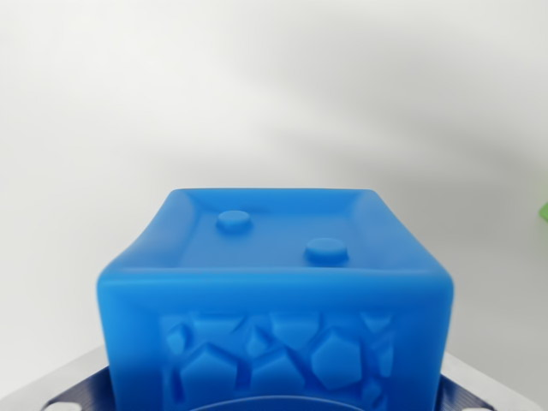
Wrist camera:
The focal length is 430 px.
I'm wondering how far the surface at (268, 32) is from the surface at (73, 128). Round it.
Answer:
About 12cm.
I'm wondering how far the surface at (14, 153) is from the surface at (497, 301). Round it.
Answer:
About 31cm.
I'm wondering how far the surface at (211, 119) is from the surface at (479, 200). Round it.
Answer:
About 17cm.
